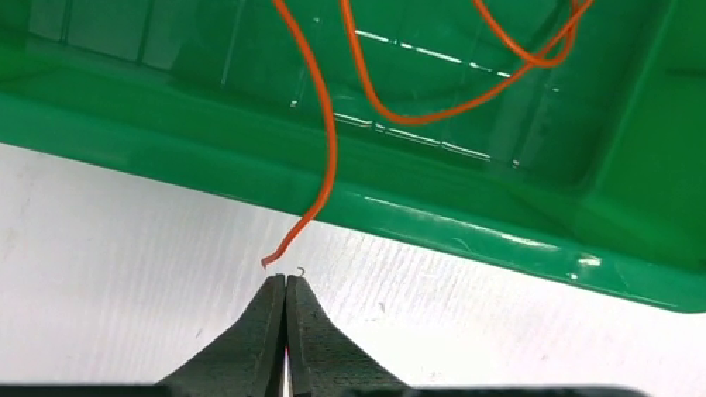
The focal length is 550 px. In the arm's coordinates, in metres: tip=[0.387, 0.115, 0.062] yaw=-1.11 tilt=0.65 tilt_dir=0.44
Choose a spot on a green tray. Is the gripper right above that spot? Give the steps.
Green tray: at (88, 20)
Spot straight below the gripper: (284, 241)
Error right in the image ≈ -0.063 m
Error up in the image ≈ 0.075 m
Image right, in the arm's axes = (cos(yaw), sin(yaw)) = (cos(-1.11), sin(-1.11)) = (0.445, -0.896)
Image up, in the arm's axes = (-sin(yaw), cos(yaw)) = (0.896, 0.445)
Move = error right * image right + error up * image up = -0.063 * (0.445, -0.896) + 0.075 * (0.896, 0.445) = (0.039, 0.090) m
Goal = tip + move = (0.387, 0.115) + (0.039, 0.090) = (0.426, 0.205) m
Distance to move = sqrt(0.039^2 + 0.090^2) = 0.098 m
Lined up (within 0.02 m)? 0.098 >= 0.02, so no
